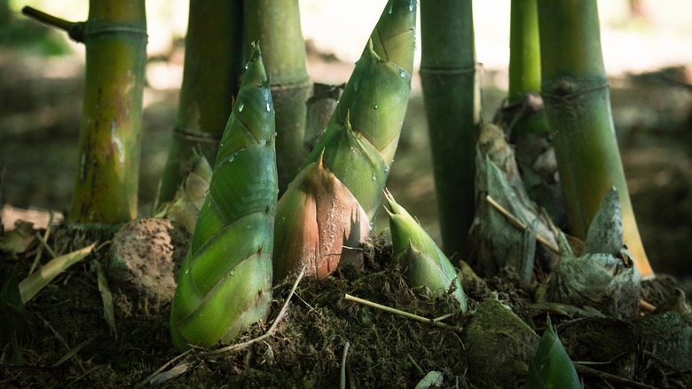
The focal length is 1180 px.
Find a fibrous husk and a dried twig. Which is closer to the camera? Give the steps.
Fibrous husk: pixel (514, 200), depth ≈ 121.6 cm
Dried twig: pixel (224, 349), depth ≈ 90.3 cm
Compare the depths: 90.3 < 121.6
Closer to the camera: dried twig
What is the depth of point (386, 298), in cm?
95.7
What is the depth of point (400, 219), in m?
0.958
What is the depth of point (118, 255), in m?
1.085
